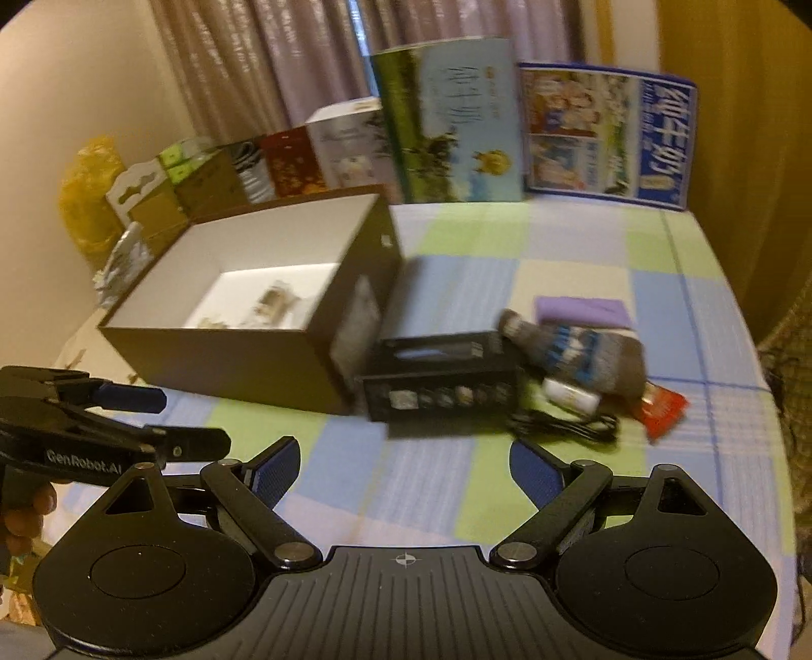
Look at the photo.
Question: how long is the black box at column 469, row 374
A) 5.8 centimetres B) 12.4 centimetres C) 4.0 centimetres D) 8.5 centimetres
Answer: B) 12.4 centimetres

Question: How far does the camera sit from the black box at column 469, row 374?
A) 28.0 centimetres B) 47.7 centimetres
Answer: A) 28.0 centimetres

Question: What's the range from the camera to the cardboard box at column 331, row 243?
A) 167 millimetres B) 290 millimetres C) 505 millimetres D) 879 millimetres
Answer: C) 505 millimetres

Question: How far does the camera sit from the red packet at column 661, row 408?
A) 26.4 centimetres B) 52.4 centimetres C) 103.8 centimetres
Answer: A) 26.4 centimetres

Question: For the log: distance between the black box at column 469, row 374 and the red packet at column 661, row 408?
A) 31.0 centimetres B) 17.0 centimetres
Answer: B) 17.0 centimetres

